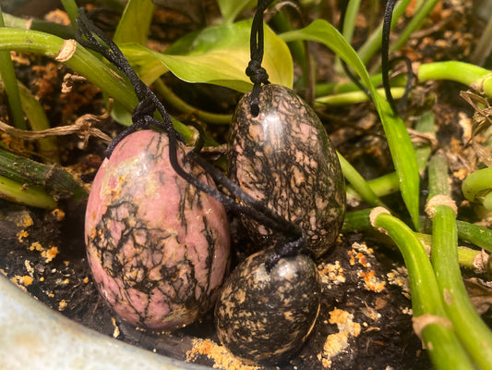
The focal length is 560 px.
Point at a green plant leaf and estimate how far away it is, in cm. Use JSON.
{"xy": [382, 108], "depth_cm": 16.8}
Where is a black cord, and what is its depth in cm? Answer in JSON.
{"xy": [174, 136], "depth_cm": 14.2}
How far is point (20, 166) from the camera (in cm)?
16.0
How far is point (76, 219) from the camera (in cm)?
17.2
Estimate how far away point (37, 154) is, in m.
0.17
